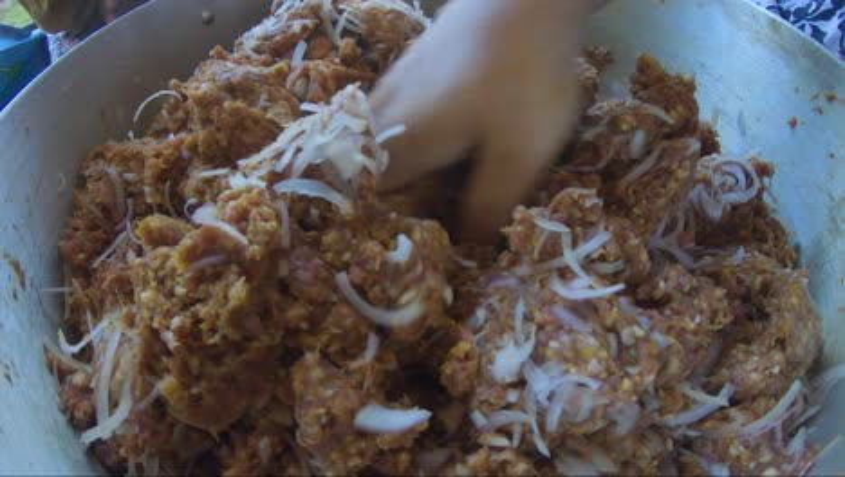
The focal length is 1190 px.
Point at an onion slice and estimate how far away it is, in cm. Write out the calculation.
Position in the image: (114, 418)
Edge pixels: (89, 443), (130, 380)
Apparent size = √((130 - 89)² + (443 - 380)²) = 75 px
Real size ≈ 3.2 cm
Distance from the camera = focal length · real size / apparent size = 1190 · 3.2 / 75 = 50.8 cm
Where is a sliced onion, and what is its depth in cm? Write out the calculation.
Position in the image: (105, 374)
Edge pixels: (98, 423), (114, 327)
Apparent size = √((114 - 98)² + (423 - 327)²) = 97 px
Real size ≈ 4.2 cm
Distance from the camera = focal length · real size / apparent size = 1190 · 4.2 / 97 = 51.5 cm
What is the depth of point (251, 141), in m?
0.542
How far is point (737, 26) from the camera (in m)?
0.688
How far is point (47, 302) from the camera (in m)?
0.563
